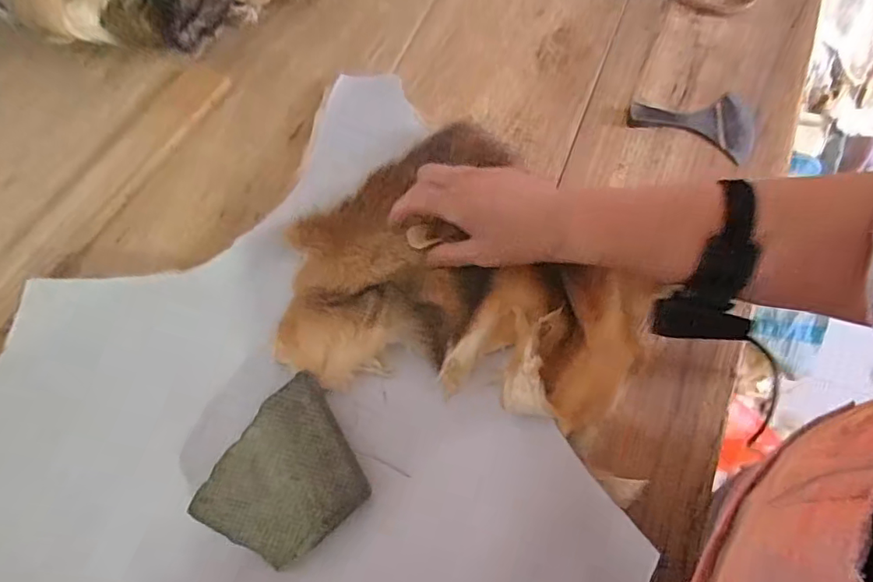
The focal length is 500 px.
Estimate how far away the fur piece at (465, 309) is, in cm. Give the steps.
Opposite edges: (287, 231), (654, 304)
True span ≈ 32.5 cm
Span in pixels = √((654 - 287)² + (304 - 231)²) = 374 px
Distance from the camera = focal length · true span / span in pixels = 500 · 32.5 / 374 = 43.4 cm
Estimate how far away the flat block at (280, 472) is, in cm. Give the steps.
Opposite edges: (324, 390), (194, 520)
True span ≈ 14.3 cm
Span in pixels = √((324 - 194)² + (520 - 390)²) = 184 px
Distance from the camera = focal length · true span / span in pixels = 500 · 14.3 / 184 = 38.9 cm
